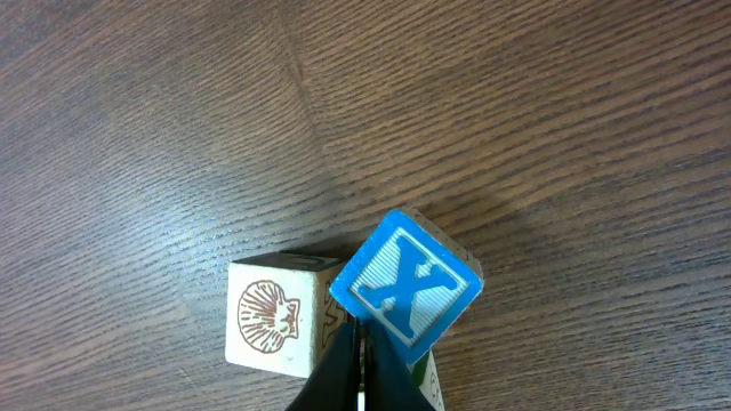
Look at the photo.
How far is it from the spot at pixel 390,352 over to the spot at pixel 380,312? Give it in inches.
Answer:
Around 0.8 in
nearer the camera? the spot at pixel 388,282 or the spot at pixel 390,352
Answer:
The spot at pixel 390,352
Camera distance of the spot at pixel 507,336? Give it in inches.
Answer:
Around 4.5 in
